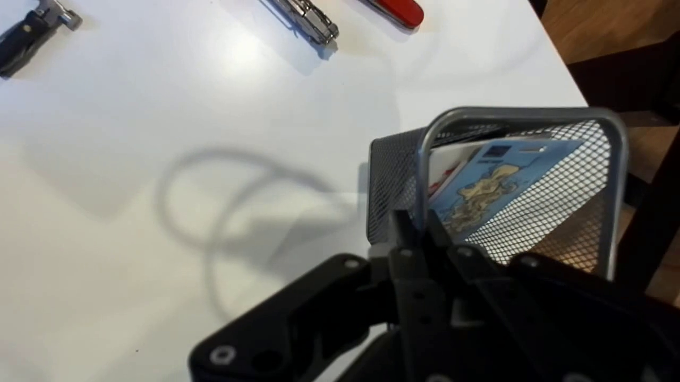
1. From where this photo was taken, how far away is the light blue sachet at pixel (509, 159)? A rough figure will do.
174 millimetres
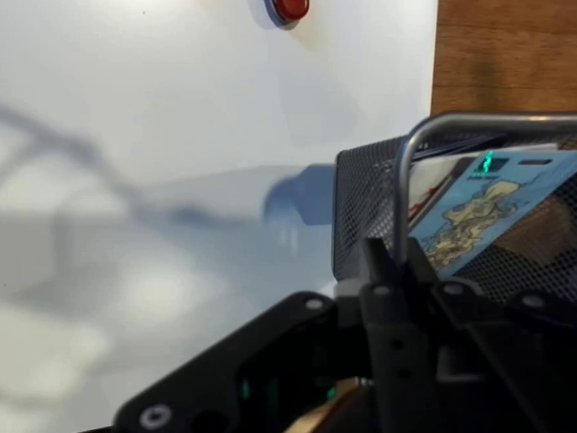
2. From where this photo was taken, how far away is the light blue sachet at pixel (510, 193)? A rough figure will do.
182 millimetres
